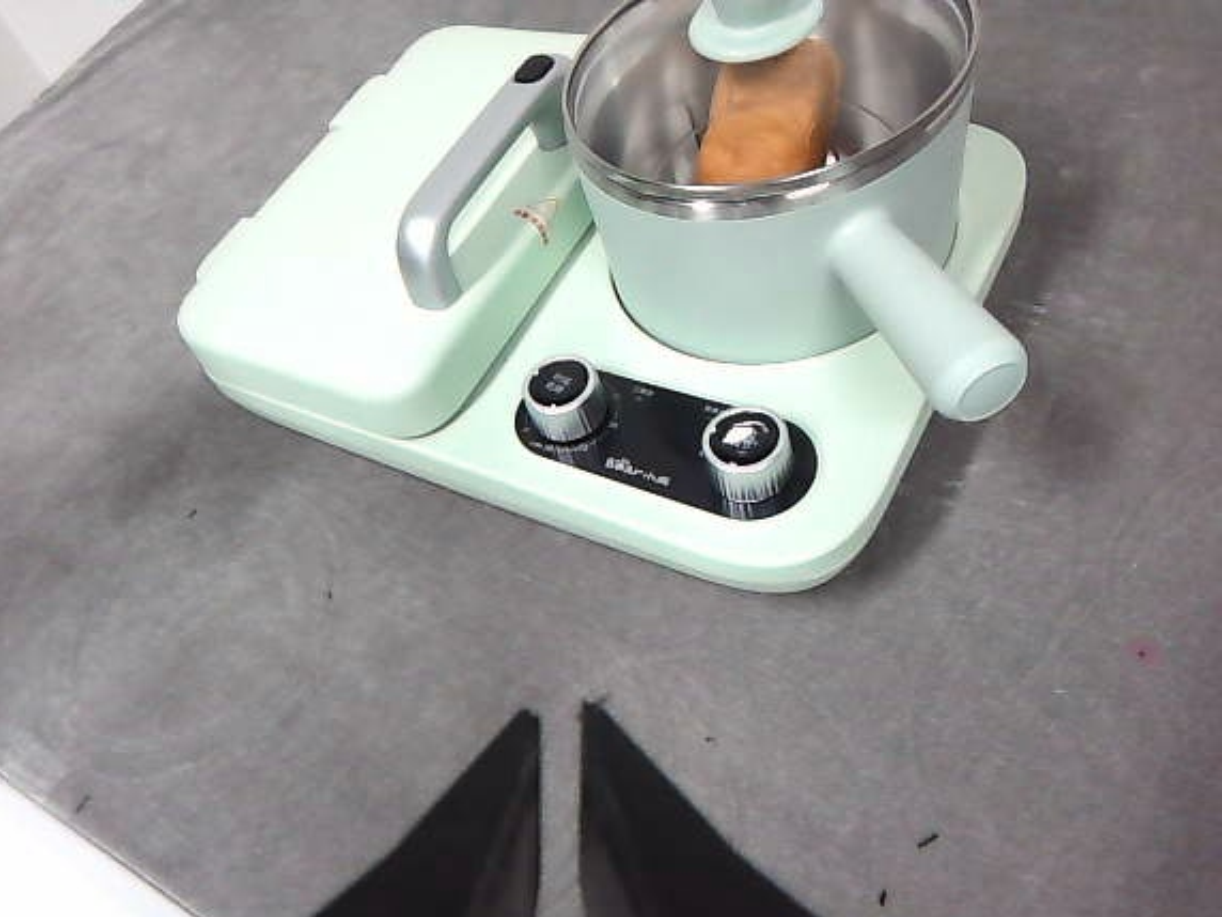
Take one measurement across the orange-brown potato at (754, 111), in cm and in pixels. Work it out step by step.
Physical span ≈ 5.0 cm
Edge pixels: (710, 111), (836, 111)
Apparent span = 836 - 710 = 126 px
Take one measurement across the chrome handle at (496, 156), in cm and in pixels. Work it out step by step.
Physical span ≈ 13.0 cm
Edge pixels: (407, 288), (564, 58)
Apparent span = √((564 - 407)² + (288 - 58)²) = 278 px
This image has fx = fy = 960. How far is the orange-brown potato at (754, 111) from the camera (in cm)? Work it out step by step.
Depth = focal length · physical span / apparent span = 960 · 5.0 / 126 = 38.1 cm
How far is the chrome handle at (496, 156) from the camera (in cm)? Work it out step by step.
Depth = focal length · physical span / apparent span = 960 · 13.0 / 278 = 44.9 cm
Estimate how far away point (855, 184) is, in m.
0.34
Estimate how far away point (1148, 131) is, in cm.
49.5
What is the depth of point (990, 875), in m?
0.33
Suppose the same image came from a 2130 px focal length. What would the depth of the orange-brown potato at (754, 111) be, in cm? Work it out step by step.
Depth = focal length · physical span / apparent span = 2130 · 5.0 / 126 = 84.5 cm
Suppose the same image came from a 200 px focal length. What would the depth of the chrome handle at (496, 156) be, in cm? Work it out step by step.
Depth = focal length · physical span / apparent span = 200 · 13.0 / 278 = 9.4 cm
